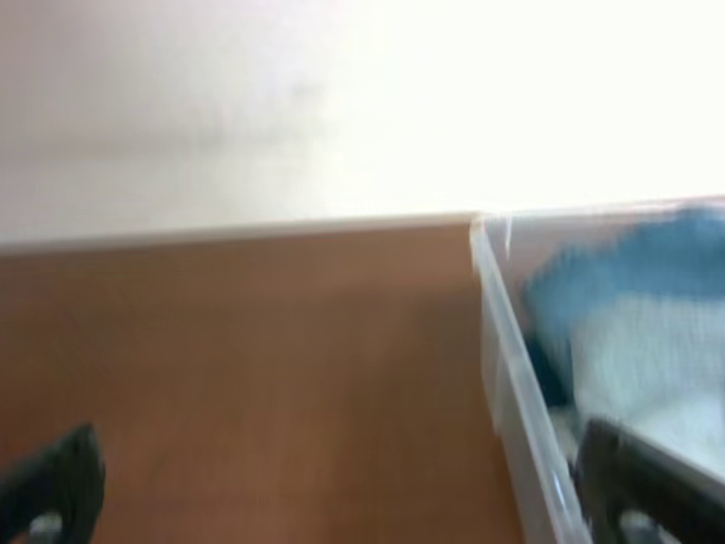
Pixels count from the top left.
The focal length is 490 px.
In the comparison between point (547,221) and point (157,369), the closer to the camera is point (547,221).
From where the picture was taken, point (225,301) is about 53.8 cm away.
In camera coordinates, point (348,318) has a depth of 50.2 cm.
Seen from the camera, point (553,108) lies at a depth of 58.5 cm.
From point (481,118) to point (384,361) it is 32.4 cm.
Between point (481,118) and point (384,361), the one that lies farther from the camera is point (481,118).
